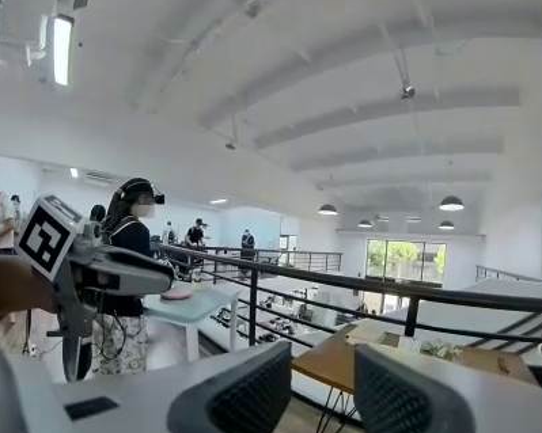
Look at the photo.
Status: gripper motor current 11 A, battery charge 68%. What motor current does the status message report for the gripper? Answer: 11 A
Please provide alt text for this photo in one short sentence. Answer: A gripper-mounted camera view shows people on an upper level beside a black railing in a bright, white-walled building.
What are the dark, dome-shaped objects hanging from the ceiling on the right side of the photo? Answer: Pendant lamps
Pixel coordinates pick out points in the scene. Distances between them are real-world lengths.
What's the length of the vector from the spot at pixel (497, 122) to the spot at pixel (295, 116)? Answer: 391 centimeters
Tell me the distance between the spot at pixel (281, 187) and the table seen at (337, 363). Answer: 545 centimeters
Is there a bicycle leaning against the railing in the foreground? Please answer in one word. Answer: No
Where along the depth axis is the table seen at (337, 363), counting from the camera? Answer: 69 centimeters
